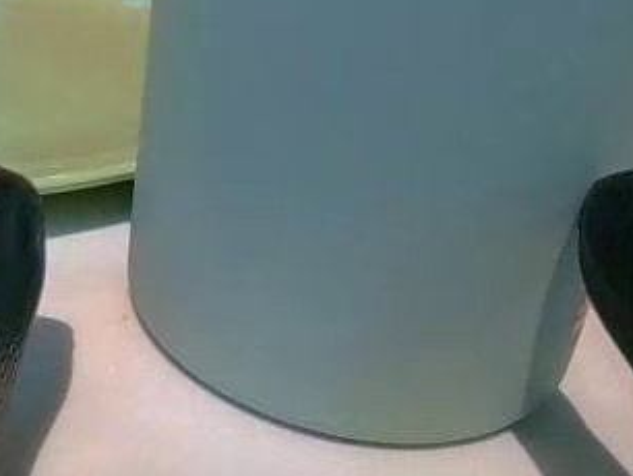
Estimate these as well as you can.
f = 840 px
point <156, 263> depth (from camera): 0.125m
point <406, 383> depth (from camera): 0.116m
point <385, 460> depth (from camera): 0.123m
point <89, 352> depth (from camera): 0.130m
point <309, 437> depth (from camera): 0.123m
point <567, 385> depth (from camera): 0.147m
